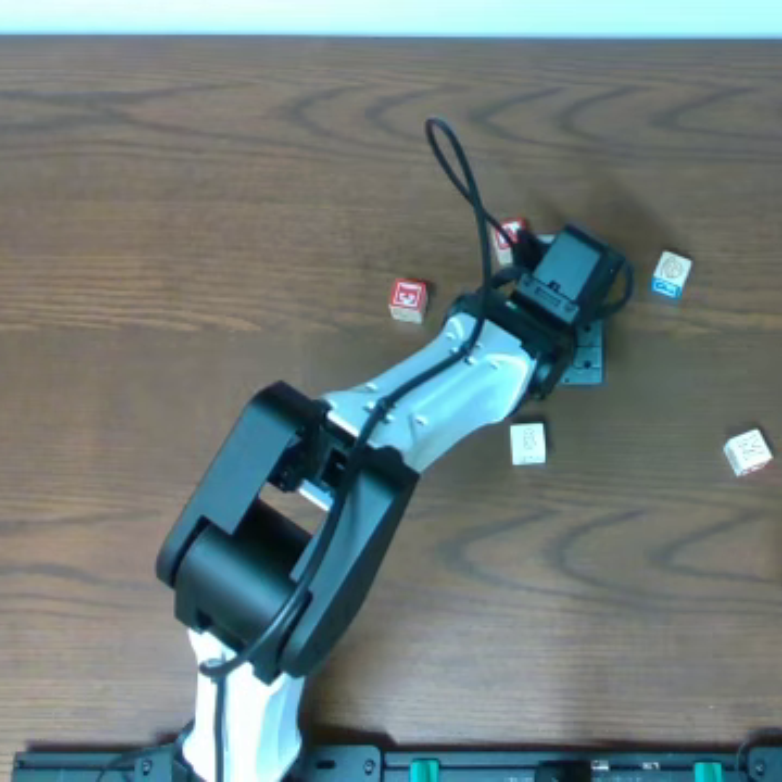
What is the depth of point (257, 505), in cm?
52.7
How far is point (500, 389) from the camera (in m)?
0.63
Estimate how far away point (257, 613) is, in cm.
49.2
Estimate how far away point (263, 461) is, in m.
0.49
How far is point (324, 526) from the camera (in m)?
0.48
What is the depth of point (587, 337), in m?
0.84
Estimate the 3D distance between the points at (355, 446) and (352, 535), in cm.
4.8
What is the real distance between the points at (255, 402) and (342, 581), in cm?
9.9
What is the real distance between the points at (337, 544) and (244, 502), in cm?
5.3
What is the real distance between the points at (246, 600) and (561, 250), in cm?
34.7
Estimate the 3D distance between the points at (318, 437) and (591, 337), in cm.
37.5
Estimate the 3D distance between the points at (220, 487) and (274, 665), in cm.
9.5
